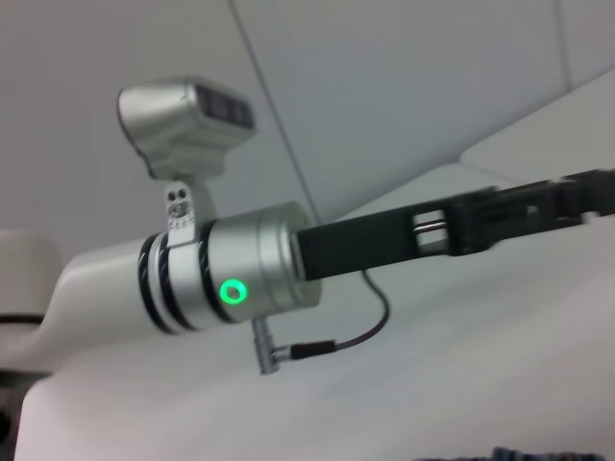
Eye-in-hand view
The distance between the lens and pixel column 280, row 157 is 72.3 centimeters.
Of pixel column 223, row 69 and pixel column 410, row 304, the one sitting further away is pixel column 223, row 69.
By my estimate, pixel column 548, row 385 is 40.8 centimeters from the camera.
